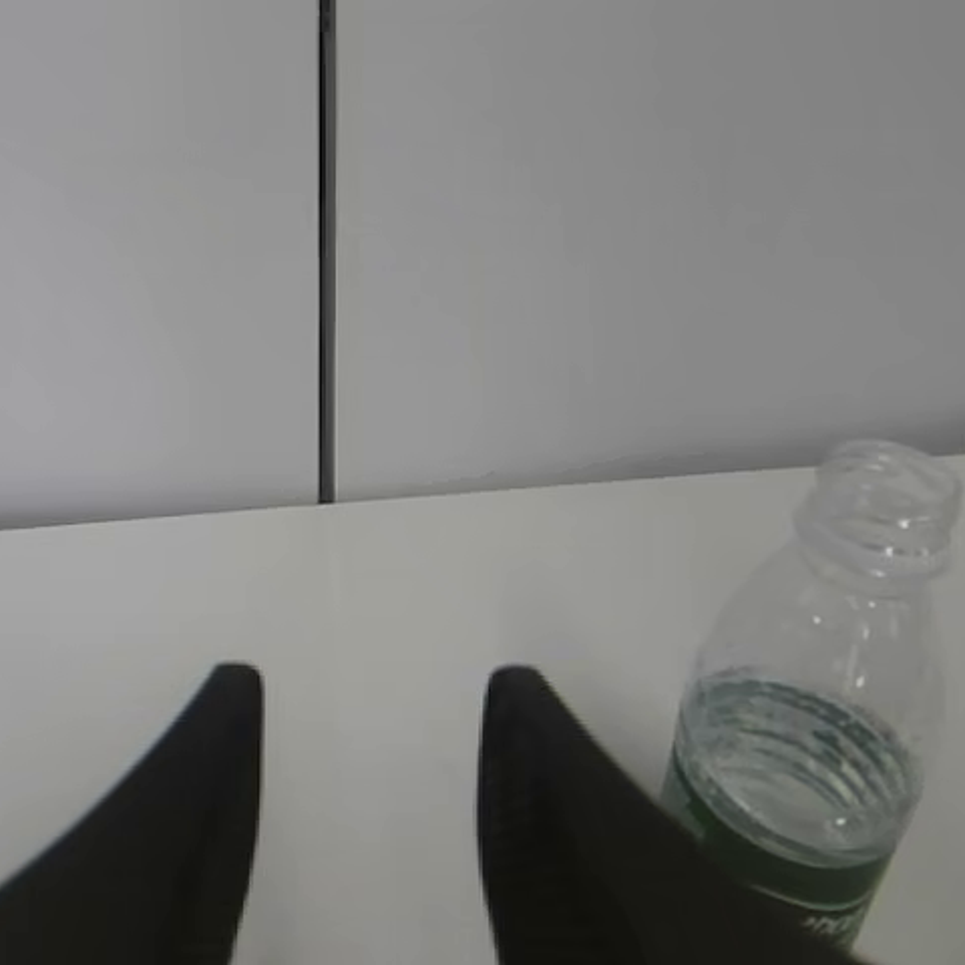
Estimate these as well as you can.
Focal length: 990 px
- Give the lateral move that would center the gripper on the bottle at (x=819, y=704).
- Right: 106 mm
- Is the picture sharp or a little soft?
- A little soft
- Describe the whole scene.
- A clear plastic bottle with a green label stands on a plain white surface at the right, open and partly filled with clear liquid. Two dark gripper fingers reach in from the bottom of the view. Behind the surface are pale grey panels with a dark vertical gap between them.
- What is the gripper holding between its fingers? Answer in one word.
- Nothing
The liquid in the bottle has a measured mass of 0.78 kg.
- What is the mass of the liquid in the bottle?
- 0.78 kg
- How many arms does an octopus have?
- An octopus has eight arms.
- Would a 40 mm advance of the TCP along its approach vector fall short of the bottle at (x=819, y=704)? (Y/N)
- Y
